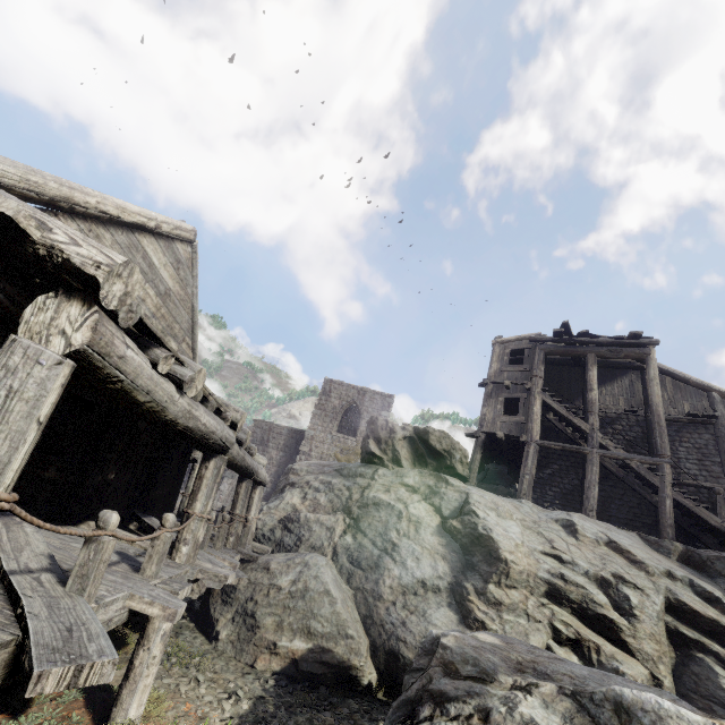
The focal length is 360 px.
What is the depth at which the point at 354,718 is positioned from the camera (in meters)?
6.91

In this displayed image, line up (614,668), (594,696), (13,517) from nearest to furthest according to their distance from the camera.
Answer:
(594,696), (13,517), (614,668)

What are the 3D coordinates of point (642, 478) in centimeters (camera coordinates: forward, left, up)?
(1533, -1186, -491)

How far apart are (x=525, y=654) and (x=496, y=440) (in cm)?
1423

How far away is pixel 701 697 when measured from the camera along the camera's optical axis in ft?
25.6

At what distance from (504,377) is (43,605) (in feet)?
60.8

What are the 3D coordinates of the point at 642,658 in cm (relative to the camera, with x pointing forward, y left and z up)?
(809, -626, -661)

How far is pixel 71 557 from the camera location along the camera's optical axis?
14.3 ft

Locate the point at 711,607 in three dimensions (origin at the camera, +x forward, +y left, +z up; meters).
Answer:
(8.84, -8.53, -5.98)

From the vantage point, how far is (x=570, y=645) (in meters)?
8.27

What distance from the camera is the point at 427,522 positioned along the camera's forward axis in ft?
35.5

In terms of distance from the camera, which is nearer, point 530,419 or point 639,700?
point 639,700

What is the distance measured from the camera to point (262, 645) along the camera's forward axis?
799 cm

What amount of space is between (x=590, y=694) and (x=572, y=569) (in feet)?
24.6

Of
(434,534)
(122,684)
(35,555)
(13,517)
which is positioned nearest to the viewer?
(35,555)

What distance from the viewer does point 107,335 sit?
2.91 m

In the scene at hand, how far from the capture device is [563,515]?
11.3 metres

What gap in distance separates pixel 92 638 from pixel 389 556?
28.7 ft

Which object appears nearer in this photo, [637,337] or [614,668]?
[614,668]

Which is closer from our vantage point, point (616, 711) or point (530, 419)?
point (616, 711)

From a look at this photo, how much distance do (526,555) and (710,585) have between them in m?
5.11

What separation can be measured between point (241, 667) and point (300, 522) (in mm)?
4972

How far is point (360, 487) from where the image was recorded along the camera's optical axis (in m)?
13.1
